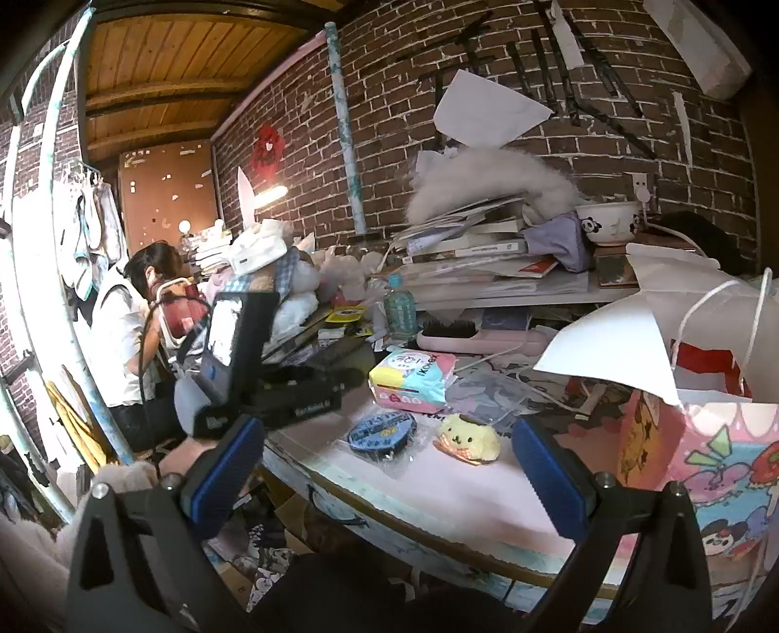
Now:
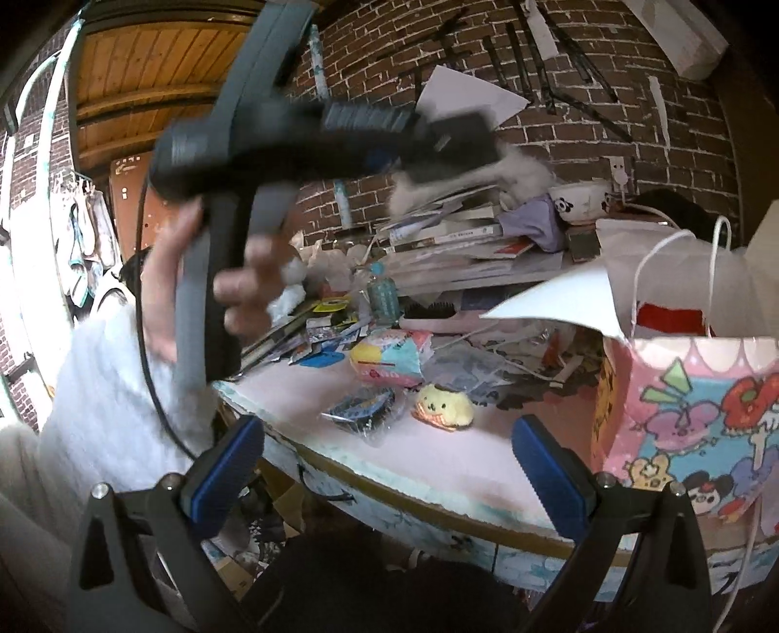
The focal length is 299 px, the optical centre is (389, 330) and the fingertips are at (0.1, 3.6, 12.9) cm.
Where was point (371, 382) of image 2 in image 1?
[390, 407]
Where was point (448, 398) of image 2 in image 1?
[475, 431]
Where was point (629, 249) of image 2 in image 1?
[668, 285]
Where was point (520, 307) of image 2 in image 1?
[564, 351]
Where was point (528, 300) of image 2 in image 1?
[572, 341]
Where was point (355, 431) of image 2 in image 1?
[375, 461]
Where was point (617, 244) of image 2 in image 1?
[655, 278]
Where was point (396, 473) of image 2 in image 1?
[418, 509]
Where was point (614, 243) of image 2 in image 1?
[652, 276]
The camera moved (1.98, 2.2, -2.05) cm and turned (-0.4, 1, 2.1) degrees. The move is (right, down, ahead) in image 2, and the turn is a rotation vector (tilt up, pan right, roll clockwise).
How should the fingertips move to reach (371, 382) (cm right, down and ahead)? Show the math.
Match in image 1: (390, 407)
Lens distortion: small
Corrected for the turn = (390, 407) rotated by (0.4, -1, -2.1) degrees = (388, 405)
Disparity in y = 405 - 382 = 23 px
Pixels from centre = 405 - 330 = 75 px
Depth = (focal length · move down - pixels from centre · move ahead) / disparity = (299 · 2.2 - 75 · (-2.05)) / 23 = (657.8 - (-153.75)) / 23 = 811.55 / 23 = 35.3 cm
Right of the camera = (x - centre x) · depth / focal length = (371 - 389) · 35.3 / 299 = -2.1 cm
Down from the camera = (y - centre y) · depth / focal length = (382 - 330) · 35.3 / 299 = 6.1 cm
Offset = (right, down, depth) - fingertips = (-2.1, 6.1, 35.3) - (0.1, 3.6, 12.9) = (-2.2, 2.5, 22.4) cm
Between the fingers? no
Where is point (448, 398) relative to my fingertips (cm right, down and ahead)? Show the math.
Match in image 1: (475, 431)
Lens distortion: too large to triangulate
Depth by eye ≈ 26.5 cm
Right of the camera ≈ 5.4 cm
Down from the camera ≈ 6.2 cm
Offset = (right, down, depth) - fingertips = (5.4, 6.2, 26.5) - (0.1, 3.6, 12.9) = (5.3, 2.6, 13.6) cm
Between the fingers? no
